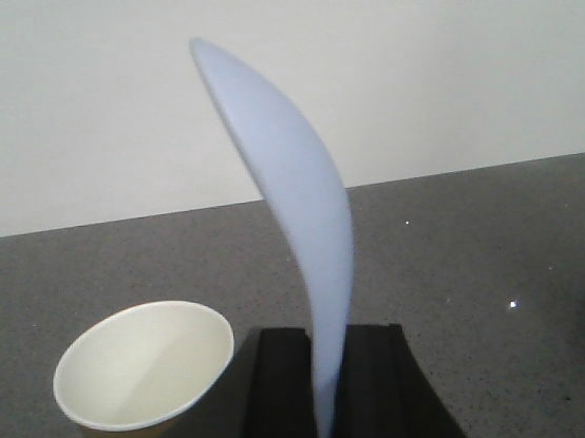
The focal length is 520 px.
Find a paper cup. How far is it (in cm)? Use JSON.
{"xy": [142, 364], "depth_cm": 31.4}
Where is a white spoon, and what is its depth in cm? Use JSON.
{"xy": [300, 202], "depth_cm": 9.1}
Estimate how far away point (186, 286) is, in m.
0.540
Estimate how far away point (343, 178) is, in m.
0.709
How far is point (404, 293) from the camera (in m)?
0.514
